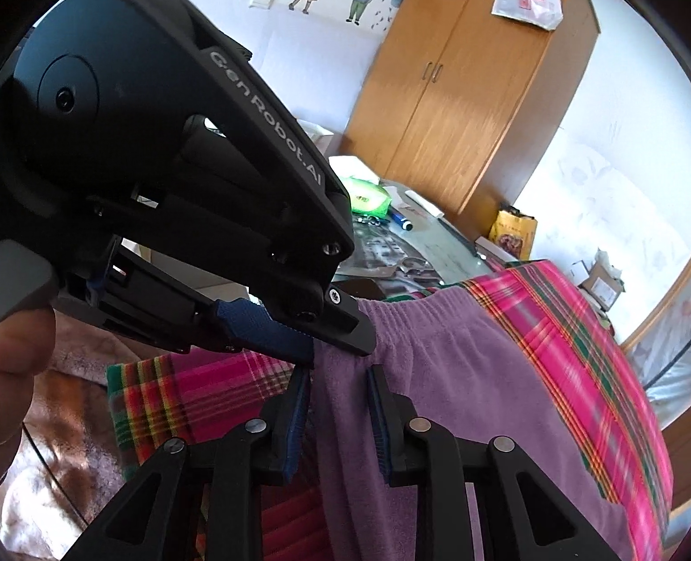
[request] For the log: distance between the point at column 397, row 124 and the point at column 527, row 140 (cm)? Roughly is fine.
[reply] 59 centimeters
[request] how far the point at column 353, row 369 from the point at column 285, row 211
(in cm) Roughly is fine.
[reply] 8 centimeters
[request] Distance of the point at column 285, row 211 from the lens (cm)? Roughly is fine.
[reply] 6 centimeters
[request] Which of the two, the point at column 397, row 124 or the point at column 527, row 140, is further from the camera?
[reply] the point at column 397, row 124
